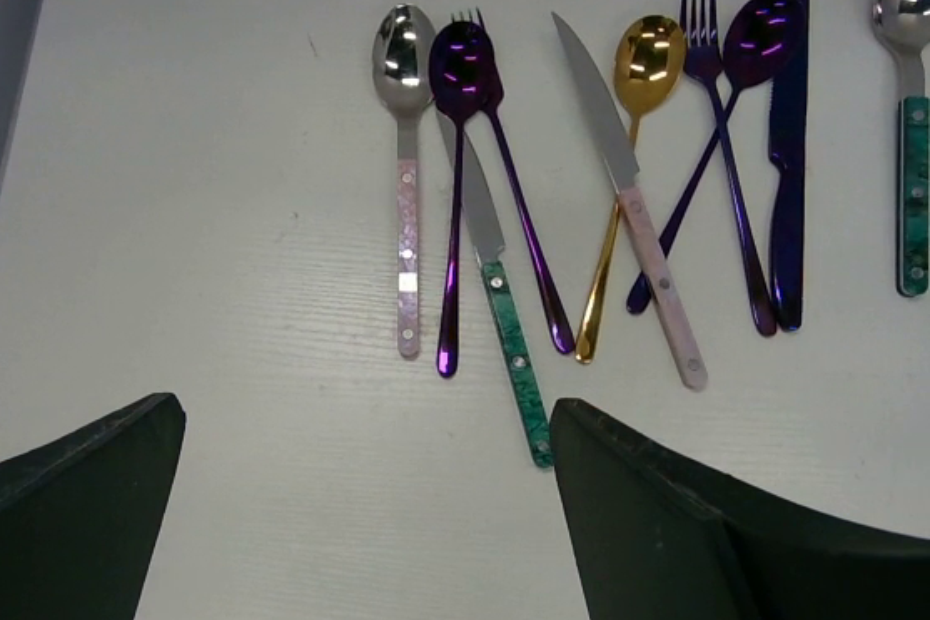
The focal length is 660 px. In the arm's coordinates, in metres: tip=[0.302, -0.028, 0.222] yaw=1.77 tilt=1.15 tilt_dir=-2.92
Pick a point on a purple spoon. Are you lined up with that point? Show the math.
Purple spoon: at (765, 34)
Going straight down, the gripper lands at: (404, 471)
Offset right in the picture ≈ 0.209 m
Offset up in the picture ≈ 0.239 m
Picture right, in the arm's axes = (cos(yaw), sin(yaw)) = (cos(1.77), sin(1.77)) = (-0.198, 0.980)
Picture up, in the arm's axes = (-sin(yaw), cos(yaw)) = (-0.980, -0.198)
Move = offset right × picture right + offset up × picture up = 0.209 × (-0.198, 0.980) + 0.239 × (-0.980, -0.198) = (-0.276, 0.157) m
Goal = tip + move = (0.302, -0.028) + (-0.276, 0.157) = (0.026, 0.129) m
Distance to move = √((-0.276)² + 0.157²) = 0.318 m
Lined up (within 0.02 m)? 0.318 ≥ 0.02, so no
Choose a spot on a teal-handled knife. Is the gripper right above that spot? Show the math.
Teal-handled knife: at (480, 209)
Going straight down, the gripper lands at: (404, 471)
Offset right in the picture ≈ 0.045 m
Offset up in the picture ≈ 0.147 m
Picture right, in the arm's axes = (cos(yaw), sin(yaw)) = (cos(1.77), sin(1.77)) = (-0.198, 0.980)
Picture up, in the arm's axes = (-sin(yaw), cos(yaw)) = (-0.980, -0.198)
Move = offset right × picture right + offset up × picture up = 0.045 × (-0.198, 0.980) + 0.147 × (-0.980, -0.198) = (-0.153, 0.015) m
Goal = tip + move = (0.302, -0.028) + (-0.153, 0.015) = (0.149, -0.013) m
Distance to move = √((-0.153)² + 0.015²) = 0.154 m
Lined up (within 0.02 m)? 0.154 ≥ 0.02, so no
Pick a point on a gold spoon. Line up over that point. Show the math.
Gold spoon: at (650, 57)
Going straight down, the gripper lands at: (404, 471)
Offset right in the picture ≈ 0.141 m
Offset up in the picture ≈ 0.224 m
Picture right, in the arm's axes = (cos(yaw), sin(yaw)) = (cos(1.77), sin(1.77)) = (-0.198, 0.980)
Picture up, in the arm's axes = (-sin(yaw), cos(yaw)) = (-0.980, -0.198)
Move = offset right × picture right + offset up × picture up = 0.141 × (-0.198, 0.980) + 0.224 × (-0.980, -0.198) = (-0.247, 0.094) m
Goal = tip + move = (0.302, -0.028) + (-0.247, 0.094) = (0.055, 0.066) m
Distance to move = √((-0.247)² + 0.094²) = 0.264 m
Lined up to begin with (within 0.02 m)? 0.264 ≥ 0.02, so no
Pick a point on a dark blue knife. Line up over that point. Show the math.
Dark blue knife: at (790, 84)
Going straight down, the gripper lands at: (404, 471)
Offset right in the picture ≈ 0.227 m
Offset up in the picture ≈ 0.217 m
Picture right, in the arm's axes = (cos(yaw), sin(yaw)) = (cos(1.77), sin(1.77)) = (-0.198, 0.980)
Picture up, in the arm's axes = (-sin(yaw), cos(yaw)) = (-0.980, -0.198)
Move = offset right × picture right + offset up × picture up = 0.227 × (-0.198, 0.980) + 0.217 × (-0.980, -0.198) = (-0.258, 0.179) m
Goal = tip + move = (0.302, -0.028) + (-0.258, 0.179) = (0.044, 0.151) m
Distance to move = √((-0.258)² + 0.179²) = 0.314 m
Lined up to begin with (within 0.02 m)? 0.314 ≥ 0.02, so no
